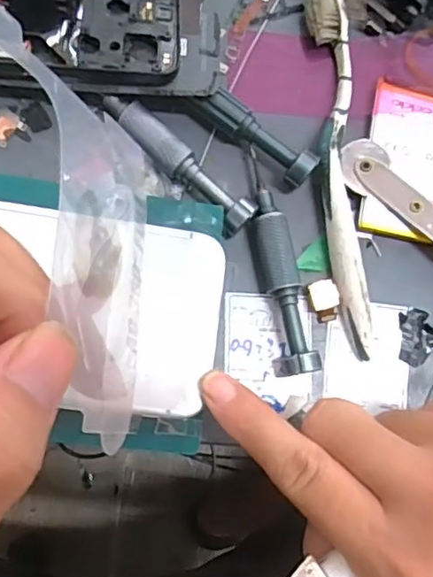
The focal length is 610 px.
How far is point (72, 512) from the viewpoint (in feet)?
3.038

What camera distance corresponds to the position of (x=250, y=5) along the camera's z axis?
0.302 meters

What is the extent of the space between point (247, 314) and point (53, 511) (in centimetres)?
77.2

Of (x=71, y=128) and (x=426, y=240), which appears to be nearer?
(x=71, y=128)

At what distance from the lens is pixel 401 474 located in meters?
0.193

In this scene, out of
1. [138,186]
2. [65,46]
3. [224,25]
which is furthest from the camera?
[224,25]

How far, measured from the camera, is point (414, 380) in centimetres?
28.3

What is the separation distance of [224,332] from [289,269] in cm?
4.1

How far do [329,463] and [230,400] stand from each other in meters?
0.045

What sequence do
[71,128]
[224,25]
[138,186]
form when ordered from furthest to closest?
[224,25] → [138,186] → [71,128]

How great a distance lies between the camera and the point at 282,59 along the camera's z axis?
305 millimetres

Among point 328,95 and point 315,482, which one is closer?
point 315,482

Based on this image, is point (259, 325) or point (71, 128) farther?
point (259, 325)

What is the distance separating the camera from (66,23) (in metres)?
0.275

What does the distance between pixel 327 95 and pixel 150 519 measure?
0.791m

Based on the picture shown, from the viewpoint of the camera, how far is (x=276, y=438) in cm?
21.8

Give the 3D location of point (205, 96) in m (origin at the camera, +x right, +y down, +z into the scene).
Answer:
(-0.005, -0.085, 0.274)

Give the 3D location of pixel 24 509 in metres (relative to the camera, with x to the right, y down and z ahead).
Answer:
(-0.294, 0.338, 0.911)

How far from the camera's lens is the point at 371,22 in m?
0.308

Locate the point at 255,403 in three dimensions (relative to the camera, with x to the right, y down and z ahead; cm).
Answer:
(1.5, 4.4, 22.9)

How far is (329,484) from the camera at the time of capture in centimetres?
20.3

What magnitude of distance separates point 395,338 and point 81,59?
7.43 inches
